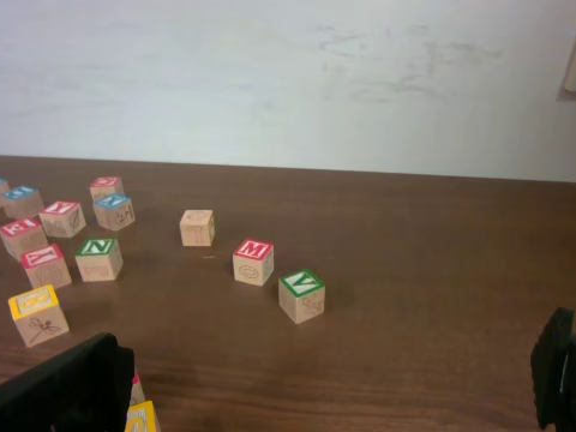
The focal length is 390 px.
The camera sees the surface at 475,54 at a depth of 52.2 cm.
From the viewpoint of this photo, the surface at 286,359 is 30.6 cm away.
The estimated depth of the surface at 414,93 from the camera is 55.6 cm.
